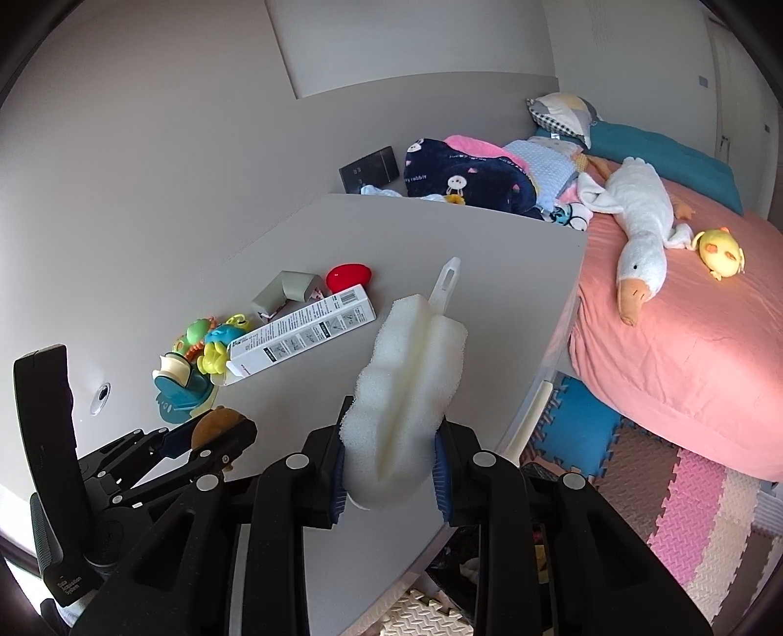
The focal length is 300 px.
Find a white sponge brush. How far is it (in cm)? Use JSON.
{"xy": [406, 372], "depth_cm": 11.3}
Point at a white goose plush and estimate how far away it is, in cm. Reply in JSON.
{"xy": [641, 230], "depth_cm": 57.9}
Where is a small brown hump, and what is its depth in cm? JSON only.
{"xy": [218, 423], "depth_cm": 15.7}
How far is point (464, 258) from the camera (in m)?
0.314
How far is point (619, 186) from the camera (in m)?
0.693
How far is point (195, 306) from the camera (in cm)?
38.8
